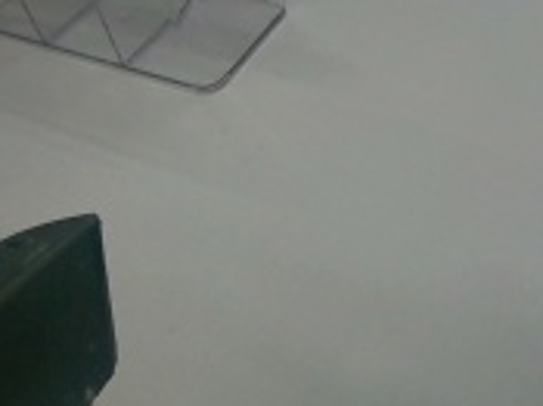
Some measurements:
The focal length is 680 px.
[request] how far away is the spot at <513, 237> from the camera in this shot
Report lengths in millimetres. Just the number.
[reply] 192
[request] how about the spot at <1, 85>, is it farther than 500 mm from the camera
True or false?
[reply] False.
[request] From the camera, how far is the spot at <197, 305>? Report lengths in millimetres. Just the number.
[reply] 199
